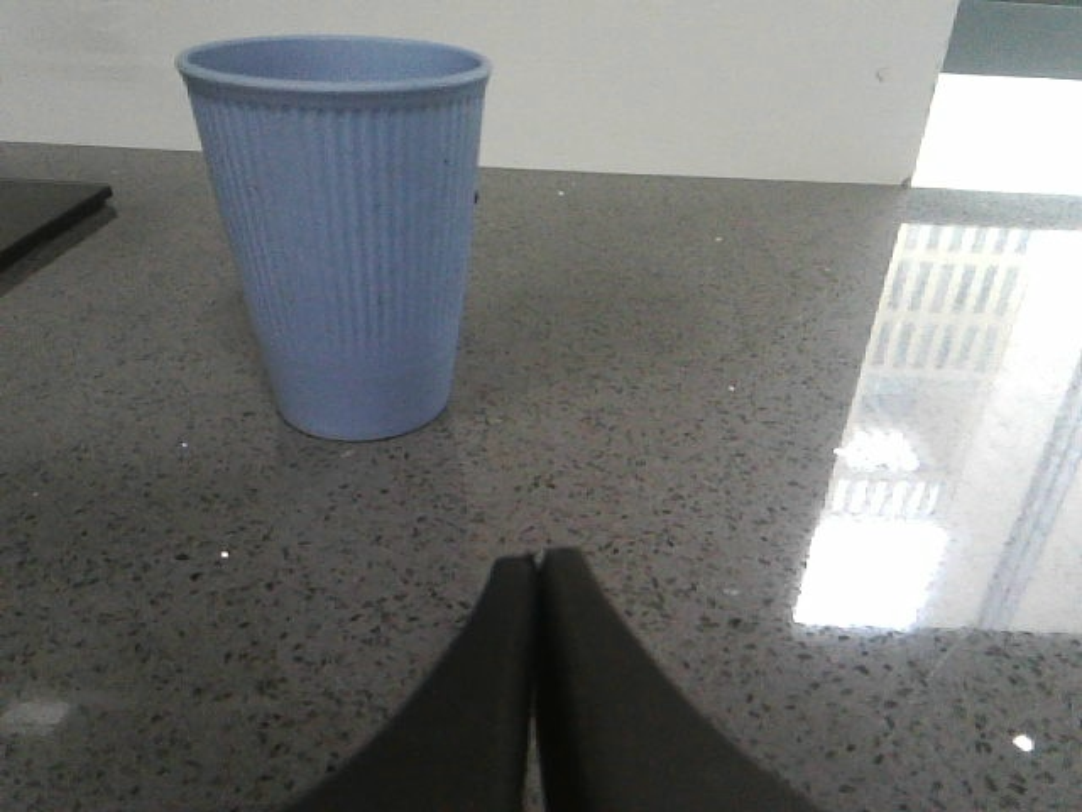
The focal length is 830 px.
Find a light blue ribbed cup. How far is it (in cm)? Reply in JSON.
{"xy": [340, 139], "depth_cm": 19.5}
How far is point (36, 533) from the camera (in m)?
0.21
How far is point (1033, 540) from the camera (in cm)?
23.2
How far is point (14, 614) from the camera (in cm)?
19.0
